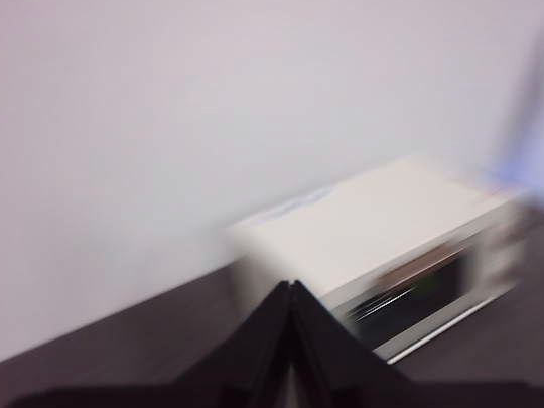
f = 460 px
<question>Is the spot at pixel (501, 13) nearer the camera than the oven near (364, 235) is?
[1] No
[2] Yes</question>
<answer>1</answer>
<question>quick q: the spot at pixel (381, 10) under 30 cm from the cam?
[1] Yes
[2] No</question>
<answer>2</answer>
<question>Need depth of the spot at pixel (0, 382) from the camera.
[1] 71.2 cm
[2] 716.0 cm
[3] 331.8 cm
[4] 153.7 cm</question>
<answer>1</answer>
